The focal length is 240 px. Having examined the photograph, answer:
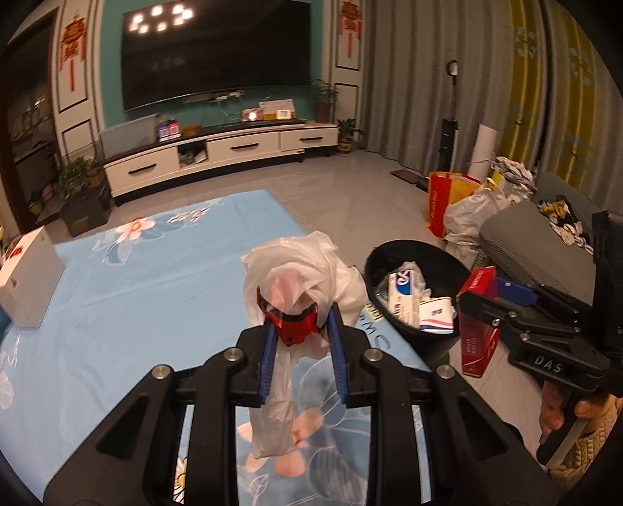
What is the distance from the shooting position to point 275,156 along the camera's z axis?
75.31 inches

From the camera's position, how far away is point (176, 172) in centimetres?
157.2

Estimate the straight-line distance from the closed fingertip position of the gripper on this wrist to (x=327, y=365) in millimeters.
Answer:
158

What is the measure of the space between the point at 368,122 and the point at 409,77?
750 mm

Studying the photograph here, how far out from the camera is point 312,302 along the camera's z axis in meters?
0.106

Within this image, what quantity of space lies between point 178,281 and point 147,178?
1585mm

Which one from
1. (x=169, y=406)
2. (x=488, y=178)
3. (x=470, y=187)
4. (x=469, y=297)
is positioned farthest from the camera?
(x=470, y=187)

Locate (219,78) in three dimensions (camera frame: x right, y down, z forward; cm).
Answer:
(-66.7, -139.7, 149.4)

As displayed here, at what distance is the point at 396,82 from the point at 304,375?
259.0cm

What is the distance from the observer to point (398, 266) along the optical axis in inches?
17.33

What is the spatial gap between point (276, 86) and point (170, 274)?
2.052m

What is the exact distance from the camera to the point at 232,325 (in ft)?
0.959

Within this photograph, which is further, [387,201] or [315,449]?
[387,201]

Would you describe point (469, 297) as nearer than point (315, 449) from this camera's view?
Yes

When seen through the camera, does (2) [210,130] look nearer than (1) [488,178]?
No

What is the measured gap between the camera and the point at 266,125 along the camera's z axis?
5.705 feet

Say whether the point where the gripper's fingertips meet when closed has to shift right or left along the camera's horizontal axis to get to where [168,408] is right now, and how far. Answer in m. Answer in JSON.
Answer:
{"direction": "left", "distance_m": 0.038}

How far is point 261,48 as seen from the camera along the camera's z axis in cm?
146.7

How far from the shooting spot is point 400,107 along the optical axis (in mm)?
1941

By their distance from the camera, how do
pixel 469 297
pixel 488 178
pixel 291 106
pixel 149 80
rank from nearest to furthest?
pixel 469 297
pixel 488 178
pixel 149 80
pixel 291 106

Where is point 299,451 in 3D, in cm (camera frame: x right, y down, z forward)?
(-0.2, 19.6, 17.2)

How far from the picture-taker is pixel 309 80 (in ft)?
6.004

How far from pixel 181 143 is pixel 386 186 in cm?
158.0

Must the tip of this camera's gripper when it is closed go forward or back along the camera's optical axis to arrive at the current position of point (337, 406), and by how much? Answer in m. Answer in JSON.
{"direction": "forward", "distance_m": 0.081}

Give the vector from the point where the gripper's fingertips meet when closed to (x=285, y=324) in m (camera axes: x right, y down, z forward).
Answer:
(-0.006, -0.003, -0.031)

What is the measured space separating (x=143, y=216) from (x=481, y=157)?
93.04 inches

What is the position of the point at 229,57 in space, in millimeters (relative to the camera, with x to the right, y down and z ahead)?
(-581, -1573, 1405)
